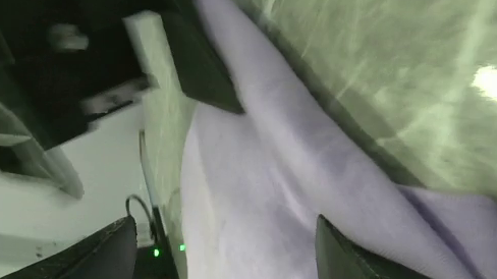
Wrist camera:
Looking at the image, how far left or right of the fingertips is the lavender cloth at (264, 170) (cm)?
right 1.7 centimetres
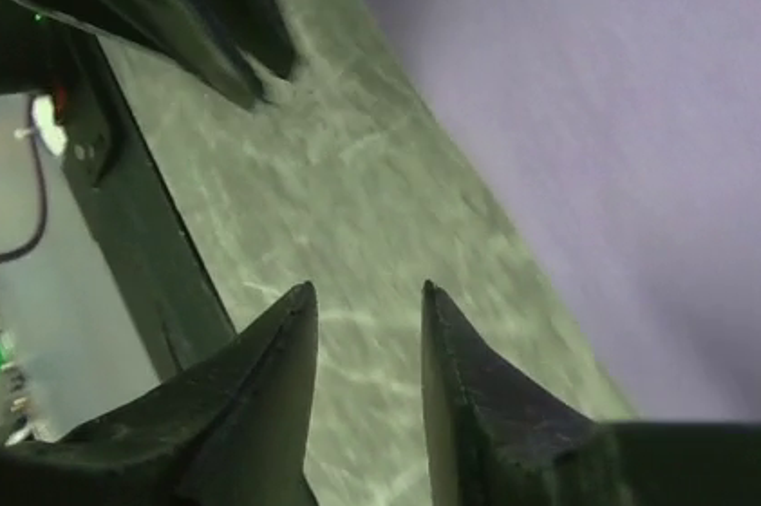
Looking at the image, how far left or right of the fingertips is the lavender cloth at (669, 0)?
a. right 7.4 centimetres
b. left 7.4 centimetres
a
